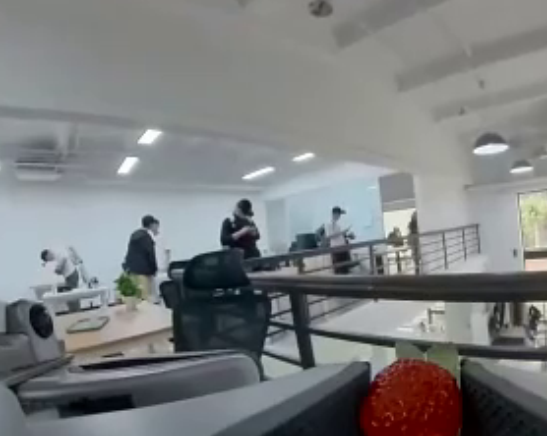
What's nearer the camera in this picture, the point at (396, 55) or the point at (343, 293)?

The point at (343, 293).

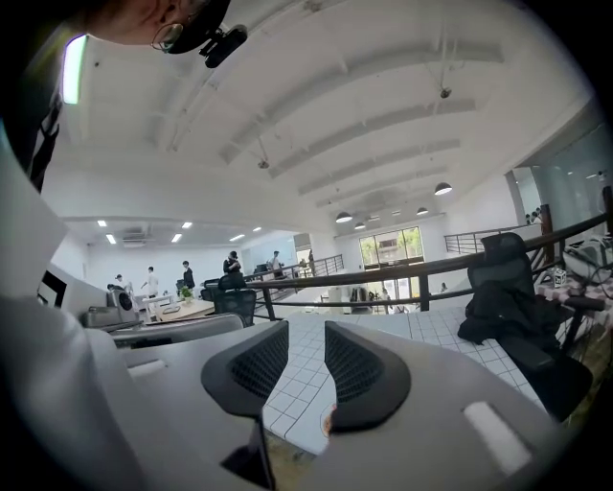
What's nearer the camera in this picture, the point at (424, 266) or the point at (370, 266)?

The point at (424, 266).

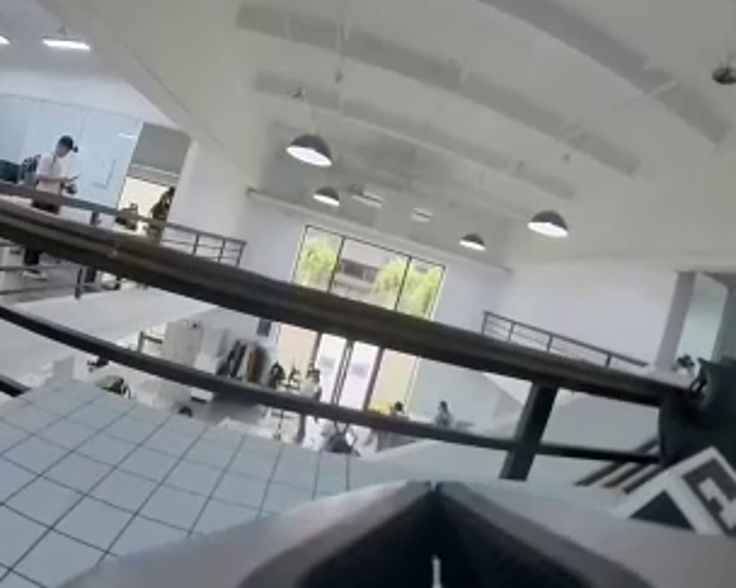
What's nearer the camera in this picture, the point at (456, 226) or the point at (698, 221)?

The point at (698, 221).

